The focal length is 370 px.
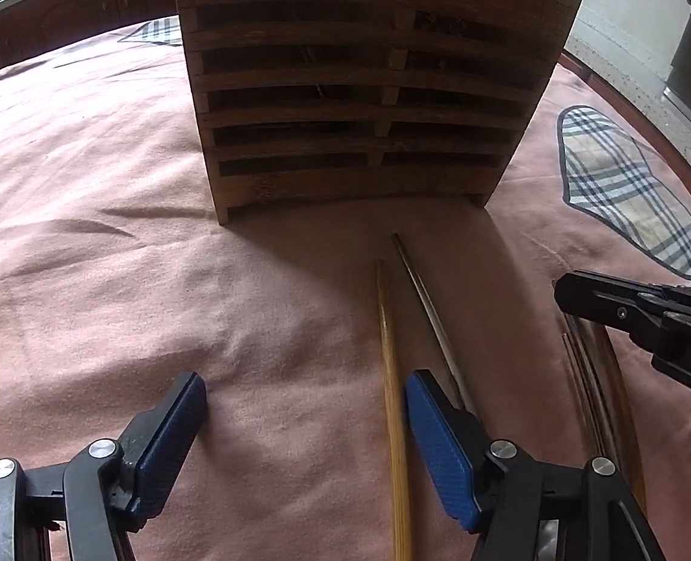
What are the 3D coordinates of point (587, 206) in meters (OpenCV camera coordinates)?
(0.163, -0.049, 0.208)

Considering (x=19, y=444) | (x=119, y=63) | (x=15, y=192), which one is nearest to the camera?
(x=19, y=444)

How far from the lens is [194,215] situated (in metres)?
0.15

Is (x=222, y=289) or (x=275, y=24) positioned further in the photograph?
(x=222, y=289)

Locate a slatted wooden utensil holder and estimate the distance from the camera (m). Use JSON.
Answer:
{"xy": [367, 83], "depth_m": 0.118}

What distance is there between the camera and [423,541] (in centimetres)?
9.5

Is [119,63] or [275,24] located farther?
[119,63]

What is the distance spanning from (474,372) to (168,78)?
26.9 cm

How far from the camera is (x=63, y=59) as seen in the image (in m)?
0.25

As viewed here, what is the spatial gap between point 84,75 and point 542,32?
33.4 centimetres

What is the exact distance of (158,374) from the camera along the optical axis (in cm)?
11.2

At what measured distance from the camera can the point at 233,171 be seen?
0.449 feet

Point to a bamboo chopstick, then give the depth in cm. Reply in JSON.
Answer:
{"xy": [394, 427], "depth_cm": 11.6}

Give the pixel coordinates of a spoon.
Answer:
(548, 541)

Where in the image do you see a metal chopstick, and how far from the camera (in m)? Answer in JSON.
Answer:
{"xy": [427, 305], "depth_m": 0.143}

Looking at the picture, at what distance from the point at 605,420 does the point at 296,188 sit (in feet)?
0.56

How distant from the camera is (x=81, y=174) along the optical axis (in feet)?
0.52

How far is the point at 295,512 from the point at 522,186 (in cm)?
20.7

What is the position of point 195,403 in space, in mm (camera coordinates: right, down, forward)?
(-44, 37, 100)

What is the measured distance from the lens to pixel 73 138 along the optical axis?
0.575 feet

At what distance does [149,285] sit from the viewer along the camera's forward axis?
0.13 meters
